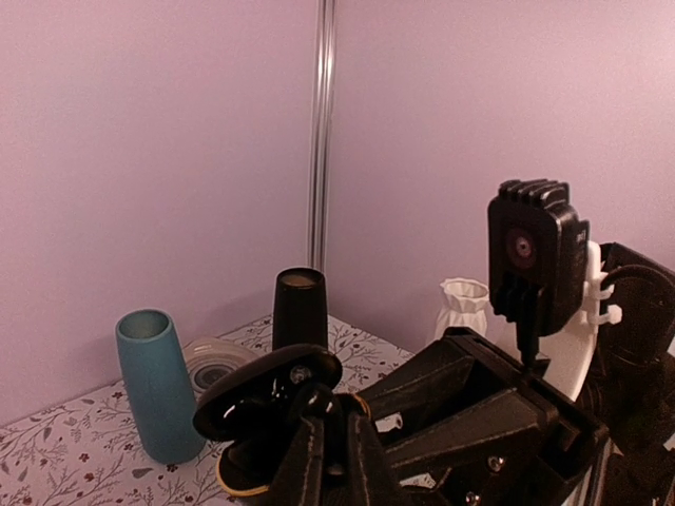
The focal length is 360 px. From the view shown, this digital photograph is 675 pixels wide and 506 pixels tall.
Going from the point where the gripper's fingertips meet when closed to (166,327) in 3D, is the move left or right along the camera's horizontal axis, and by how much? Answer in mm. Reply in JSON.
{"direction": "left", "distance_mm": 202}

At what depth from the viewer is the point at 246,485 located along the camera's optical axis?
9.1cm

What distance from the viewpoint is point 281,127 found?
71.4 centimetres

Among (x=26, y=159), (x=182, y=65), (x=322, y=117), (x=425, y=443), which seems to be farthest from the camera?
(x=322, y=117)

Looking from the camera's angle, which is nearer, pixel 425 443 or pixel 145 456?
pixel 425 443

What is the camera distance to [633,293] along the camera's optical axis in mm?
139

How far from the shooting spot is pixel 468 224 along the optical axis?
632 mm

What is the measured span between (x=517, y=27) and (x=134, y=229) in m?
0.728

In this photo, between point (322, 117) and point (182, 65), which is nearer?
point (182, 65)

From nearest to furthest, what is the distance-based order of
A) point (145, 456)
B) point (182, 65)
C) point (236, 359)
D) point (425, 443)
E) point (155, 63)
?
point (425, 443) → point (145, 456) → point (155, 63) → point (182, 65) → point (236, 359)

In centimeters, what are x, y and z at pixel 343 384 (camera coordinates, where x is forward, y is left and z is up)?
(61.2, -1.6, -24.3)

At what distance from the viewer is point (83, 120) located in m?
0.417

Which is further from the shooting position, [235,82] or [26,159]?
[235,82]

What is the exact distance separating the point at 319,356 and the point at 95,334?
22.60 inches

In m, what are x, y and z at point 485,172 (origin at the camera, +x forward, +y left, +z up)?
(0.589, -0.267, 0.134)

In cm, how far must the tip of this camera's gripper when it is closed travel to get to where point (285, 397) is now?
2.1

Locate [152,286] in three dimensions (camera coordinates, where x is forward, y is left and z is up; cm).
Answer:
(57.9, 32.1, -6.7)

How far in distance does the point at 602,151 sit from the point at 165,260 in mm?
757

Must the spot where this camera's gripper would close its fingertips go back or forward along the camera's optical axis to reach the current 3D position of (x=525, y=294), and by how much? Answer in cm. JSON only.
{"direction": "forward", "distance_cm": 2.2}

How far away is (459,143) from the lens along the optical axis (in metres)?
0.608

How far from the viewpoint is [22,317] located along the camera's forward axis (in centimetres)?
40.1

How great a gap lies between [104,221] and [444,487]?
56.3cm

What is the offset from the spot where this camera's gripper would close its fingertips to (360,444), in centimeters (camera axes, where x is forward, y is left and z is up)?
(-1.8, -0.6, 0.6)

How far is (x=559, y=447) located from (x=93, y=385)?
68.1 centimetres

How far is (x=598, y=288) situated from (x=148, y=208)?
0.598 m

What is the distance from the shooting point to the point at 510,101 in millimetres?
527

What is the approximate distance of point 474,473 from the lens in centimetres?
11.0
